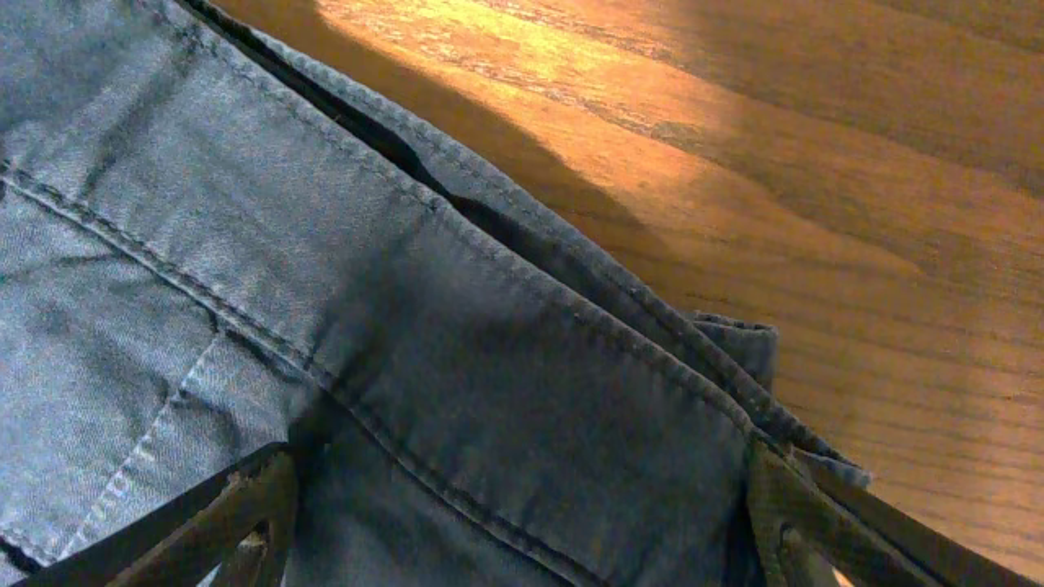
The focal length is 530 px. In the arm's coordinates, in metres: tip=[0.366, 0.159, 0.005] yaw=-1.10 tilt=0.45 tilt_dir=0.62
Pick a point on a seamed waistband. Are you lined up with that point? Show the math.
Seamed waistband: at (488, 294)
Spot straight below the gripper: (517, 479)
Gap right in the image ≈ -0.006 m
Gap up in the image ≈ 0.034 m
Image right, in the arm's axes = (cos(yaw), sin(yaw)) = (cos(-1.10), sin(-1.10)) = (0.454, -0.891)
Image up, in the arm's axes = (-sin(yaw), cos(yaw)) = (0.891, 0.454)
Move = gap right × image right + gap up × image up = -0.006 × (0.454, -0.891) + 0.034 × (0.891, 0.454) = (0.028, 0.021) m
Goal = tip + move = (0.366, 0.159) + (0.028, 0.021) = (0.394, 0.180) m
Length of the move = √(0.028² + 0.021²) = 0.035 m
Lined up (within 0.02 m)? 0.035 ≥ 0.02, so no
